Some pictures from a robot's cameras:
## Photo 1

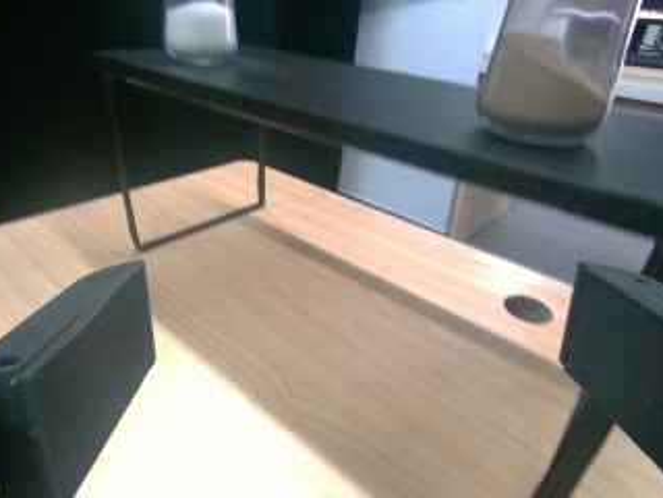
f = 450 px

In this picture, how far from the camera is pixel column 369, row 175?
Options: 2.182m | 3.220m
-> 2.182m
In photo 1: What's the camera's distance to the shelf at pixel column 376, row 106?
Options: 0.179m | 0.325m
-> 0.325m
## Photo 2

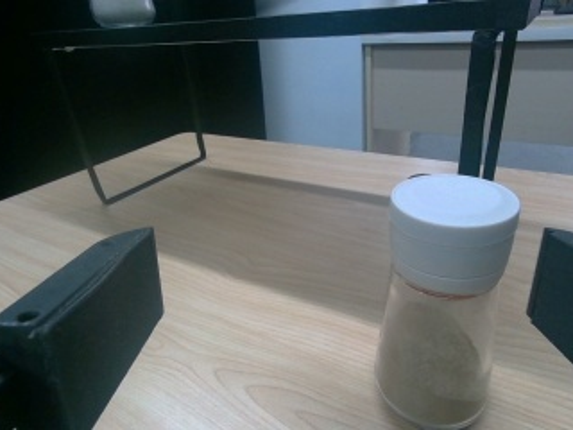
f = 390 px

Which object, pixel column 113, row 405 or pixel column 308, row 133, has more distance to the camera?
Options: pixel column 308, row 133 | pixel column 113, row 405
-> pixel column 308, row 133
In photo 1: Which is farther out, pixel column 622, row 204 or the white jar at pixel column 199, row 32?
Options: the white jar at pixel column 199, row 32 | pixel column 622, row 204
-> the white jar at pixel column 199, row 32
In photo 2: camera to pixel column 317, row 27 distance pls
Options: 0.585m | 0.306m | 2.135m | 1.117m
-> 0.306m
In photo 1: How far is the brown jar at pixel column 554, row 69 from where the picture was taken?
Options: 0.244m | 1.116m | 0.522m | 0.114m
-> 0.244m
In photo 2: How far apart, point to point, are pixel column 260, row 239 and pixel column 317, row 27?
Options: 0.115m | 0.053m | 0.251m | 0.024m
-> 0.251m
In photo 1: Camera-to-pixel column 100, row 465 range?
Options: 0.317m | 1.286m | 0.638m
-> 0.317m
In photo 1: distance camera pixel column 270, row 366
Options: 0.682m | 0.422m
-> 0.422m
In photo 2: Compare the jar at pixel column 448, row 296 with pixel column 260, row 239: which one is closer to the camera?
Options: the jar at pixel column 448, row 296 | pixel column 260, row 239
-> the jar at pixel column 448, row 296
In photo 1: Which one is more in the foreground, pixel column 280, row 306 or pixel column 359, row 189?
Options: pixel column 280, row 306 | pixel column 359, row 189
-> pixel column 280, row 306
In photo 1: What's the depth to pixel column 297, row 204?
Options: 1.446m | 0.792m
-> 0.792m
